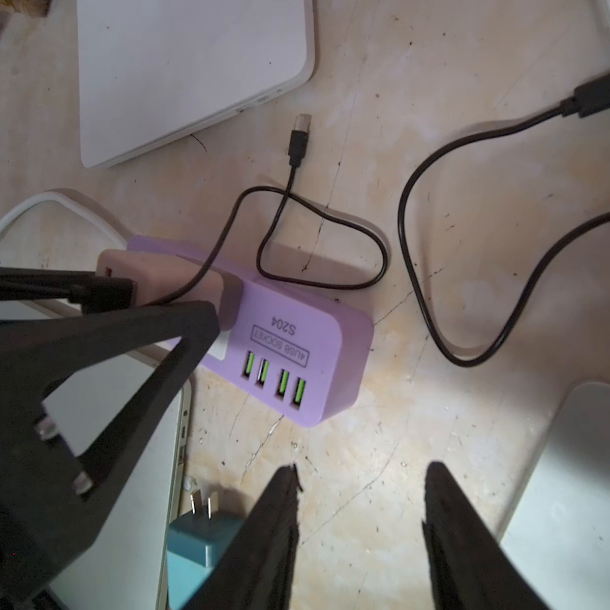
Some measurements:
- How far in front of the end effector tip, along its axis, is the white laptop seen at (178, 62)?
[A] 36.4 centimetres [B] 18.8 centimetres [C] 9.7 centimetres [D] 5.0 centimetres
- B
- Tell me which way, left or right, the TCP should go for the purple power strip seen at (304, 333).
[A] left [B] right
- A
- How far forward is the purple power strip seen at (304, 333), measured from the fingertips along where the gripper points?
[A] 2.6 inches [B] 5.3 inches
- A
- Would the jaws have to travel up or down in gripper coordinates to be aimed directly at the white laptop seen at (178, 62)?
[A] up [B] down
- A
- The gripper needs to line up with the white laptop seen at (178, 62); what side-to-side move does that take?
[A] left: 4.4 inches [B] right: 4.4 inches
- A
